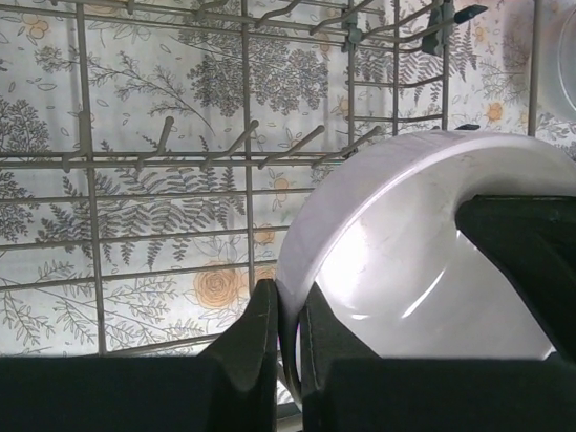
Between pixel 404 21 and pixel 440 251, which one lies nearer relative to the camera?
pixel 440 251

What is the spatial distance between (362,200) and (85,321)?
0.293m

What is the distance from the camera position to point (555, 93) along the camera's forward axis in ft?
1.420

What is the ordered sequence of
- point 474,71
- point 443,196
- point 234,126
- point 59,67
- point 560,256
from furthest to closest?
1. point 474,71
2. point 234,126
3. point 59,67
4. point 443,196
5. point 560,256

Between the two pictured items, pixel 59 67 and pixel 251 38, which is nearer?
pixel 59 67

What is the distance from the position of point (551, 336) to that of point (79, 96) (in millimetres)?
321

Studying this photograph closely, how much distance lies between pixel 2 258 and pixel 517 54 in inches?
20.40

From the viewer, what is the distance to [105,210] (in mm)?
336

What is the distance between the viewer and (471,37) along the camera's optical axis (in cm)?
45.6

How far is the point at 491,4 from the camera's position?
46.3 cm

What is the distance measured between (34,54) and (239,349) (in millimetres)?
311

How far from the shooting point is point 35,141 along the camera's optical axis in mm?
316

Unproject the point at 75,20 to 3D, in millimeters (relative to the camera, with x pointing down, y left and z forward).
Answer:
(-136, 148, 320)

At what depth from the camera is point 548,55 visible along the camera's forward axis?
0.428 m

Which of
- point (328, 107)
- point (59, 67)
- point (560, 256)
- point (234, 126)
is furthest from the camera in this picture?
point (328, 107)

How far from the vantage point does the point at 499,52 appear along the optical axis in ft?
1.549

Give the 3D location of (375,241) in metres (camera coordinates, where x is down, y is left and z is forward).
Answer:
(0.010, -0.034, 0.173)

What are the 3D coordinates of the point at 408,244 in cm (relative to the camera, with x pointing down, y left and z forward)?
(1.2, -4.8, 17.8)

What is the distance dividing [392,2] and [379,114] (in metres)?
0.104

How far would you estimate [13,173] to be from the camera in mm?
312

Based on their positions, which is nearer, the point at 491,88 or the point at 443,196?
the point at 443,196

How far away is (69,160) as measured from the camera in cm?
32.3

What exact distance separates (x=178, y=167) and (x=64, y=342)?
15.4 centimetres
